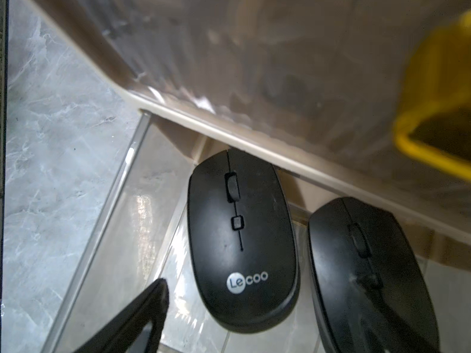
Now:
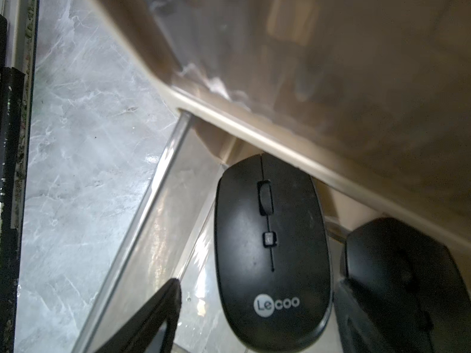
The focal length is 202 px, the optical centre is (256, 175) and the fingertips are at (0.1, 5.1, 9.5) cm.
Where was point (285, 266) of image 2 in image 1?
[253, 245]
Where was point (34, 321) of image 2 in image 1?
[21, 338]
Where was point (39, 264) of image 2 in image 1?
[22, 280]
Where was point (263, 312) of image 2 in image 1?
[235, 289]
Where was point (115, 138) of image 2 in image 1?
[94, 148]
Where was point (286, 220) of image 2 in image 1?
[252, 204]
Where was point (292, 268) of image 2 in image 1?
[259, 246]
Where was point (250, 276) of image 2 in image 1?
[222, 258]
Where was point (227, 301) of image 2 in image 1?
[203, 284]
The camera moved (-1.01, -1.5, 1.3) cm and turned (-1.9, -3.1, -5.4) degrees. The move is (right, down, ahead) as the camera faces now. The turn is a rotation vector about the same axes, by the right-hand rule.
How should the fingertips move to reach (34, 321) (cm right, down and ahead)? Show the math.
In image 1: (21, 338)
Lens distortion: small
With the camera's turn undone = (21, 338) rotated by (1.9, 3.1, 5.4) degrees = (38, 298)
Disparity in y = 298 - 321 = -23 px
Pixels from centre = 298 - 175 = 123 px
Depth = (focal length * move down - pixels from centre * move ahead) / disparity = (202 * (-1.5) - 123 * 1.3) / (-23) = (-303 - 159.9) / (-23) = -462.9 / (-23) = 20.1 cm
Right of the camera ~ -22.2 cm
Down from the camera ~ 13.6 cm
Offset = (right, down, depth) - fingertips = (-22.2, 13.6, 20.1) - (0.1, 5.1, 9.5) = (-22.3, 8.5, 10.6) cm
Between the fingers? no
